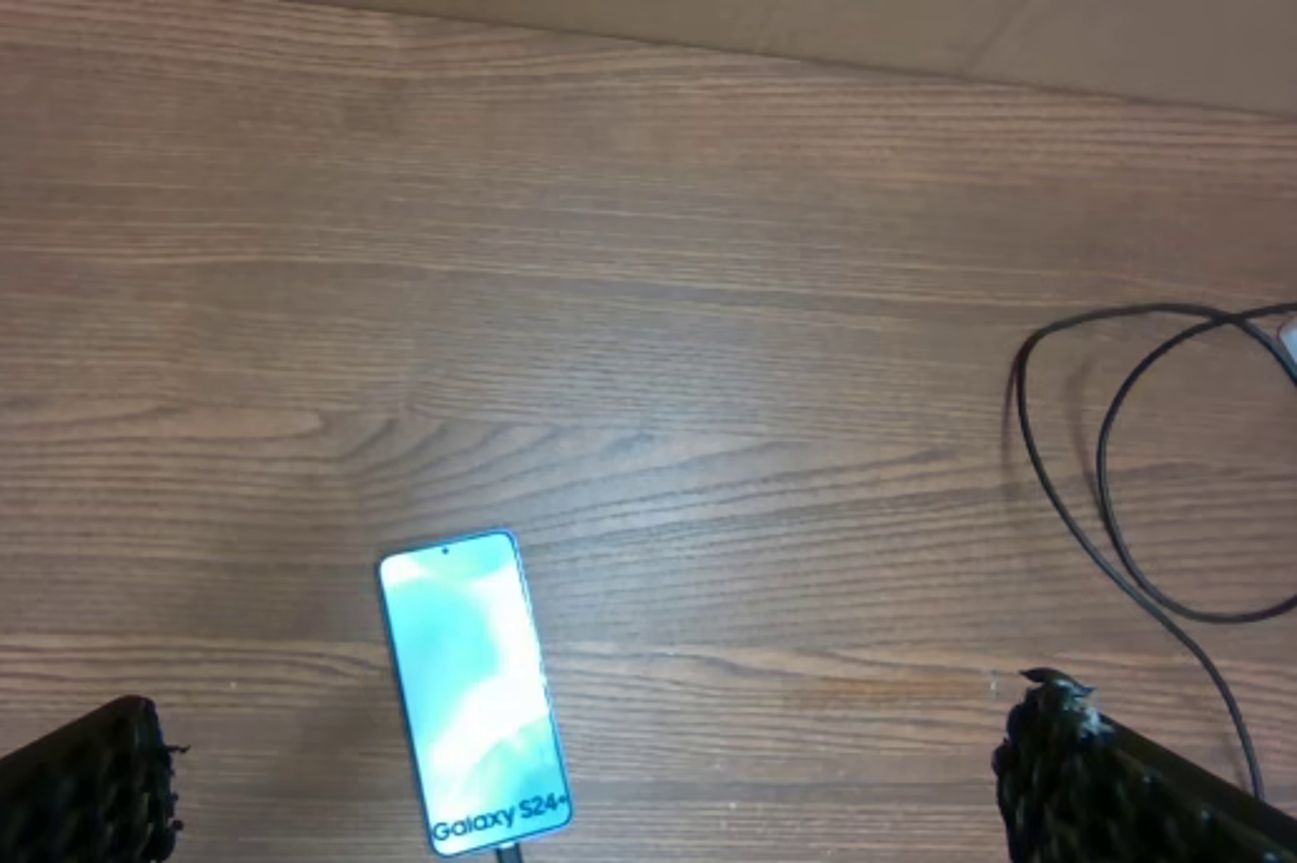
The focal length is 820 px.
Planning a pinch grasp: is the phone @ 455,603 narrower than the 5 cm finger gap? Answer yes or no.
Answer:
no
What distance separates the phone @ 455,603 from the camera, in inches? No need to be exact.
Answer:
The depth is 17 in.
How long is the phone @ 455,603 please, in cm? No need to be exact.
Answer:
I make the phone @ 455,603 about 16 cm.
